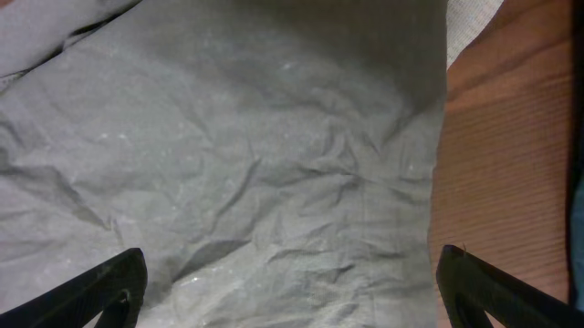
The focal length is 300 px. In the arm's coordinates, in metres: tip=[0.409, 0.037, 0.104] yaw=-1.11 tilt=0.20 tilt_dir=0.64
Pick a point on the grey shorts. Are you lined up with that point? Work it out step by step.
Grey shorts: pixel (255, 164)
Spot straight below the gripper: (296, 174)
Error right in the image ≈ -0.028 m
Error up in the image ≈ 0.006 m
Image right, in the arm's axes = (cos(yaw), sin(yaw)) = (cos(-1.11), sin(-1.11)) = (0.445, -0.896)
Image up, in the arm's axes = (-sin(yaw), cos(yaw)) = (0.896, 0.445)
Move = error right × image right + error up × image up = -0.028 × (0.445, -0.896) + 0.006 × (0.896, 0.445) = (-0.007, 0.028) m
New position = tip + move = (0.409, 0.037) + (-0.007, 0.028) = (0.402, 0.065) m
Length of the move = √((-0.007)² + 0.028²) = 0.029 m
Lined up (within 0.02 m)? 0.029 ≥ 0.02, so no
